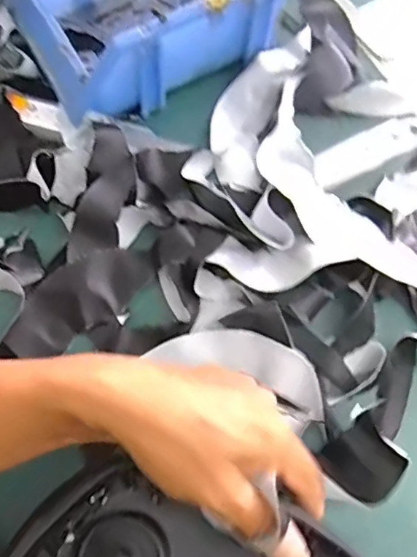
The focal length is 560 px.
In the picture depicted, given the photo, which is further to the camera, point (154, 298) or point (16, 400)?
point (154, 298)

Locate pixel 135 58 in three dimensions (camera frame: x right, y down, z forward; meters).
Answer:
(-0.046, -0.140, 0.350)

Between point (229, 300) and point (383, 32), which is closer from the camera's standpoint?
point (229, 300)

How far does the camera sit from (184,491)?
0.808ft

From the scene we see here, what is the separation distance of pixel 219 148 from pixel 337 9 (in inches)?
6.73

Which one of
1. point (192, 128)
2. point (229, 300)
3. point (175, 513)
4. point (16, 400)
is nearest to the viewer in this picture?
point (16, 400)

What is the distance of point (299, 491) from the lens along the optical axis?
0.279 m

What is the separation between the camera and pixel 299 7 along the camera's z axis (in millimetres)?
460

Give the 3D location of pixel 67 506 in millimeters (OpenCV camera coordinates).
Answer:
(-66, 106, 258)

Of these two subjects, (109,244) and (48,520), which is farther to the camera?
(109,244)

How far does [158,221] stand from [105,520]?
0.608 feet

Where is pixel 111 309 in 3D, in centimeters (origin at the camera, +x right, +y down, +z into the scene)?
(-6.2, 2.0, 35.1)

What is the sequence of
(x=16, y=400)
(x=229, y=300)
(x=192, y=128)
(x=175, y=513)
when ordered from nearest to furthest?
(x=16, y=400)
(x=175, y=513)
(x=229, y=300)
(x=192, y=128)

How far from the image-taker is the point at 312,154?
1.274 feet

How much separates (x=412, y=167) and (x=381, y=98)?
58 mm

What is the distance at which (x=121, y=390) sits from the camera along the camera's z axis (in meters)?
0.241

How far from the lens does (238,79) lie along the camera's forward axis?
1.356ft

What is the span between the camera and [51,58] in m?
0.379

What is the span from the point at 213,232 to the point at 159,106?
11.0 cm

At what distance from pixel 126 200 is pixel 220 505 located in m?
0.198

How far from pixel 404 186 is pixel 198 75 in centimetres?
17.0

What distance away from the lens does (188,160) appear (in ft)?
1.257

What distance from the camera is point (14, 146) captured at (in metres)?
0.384
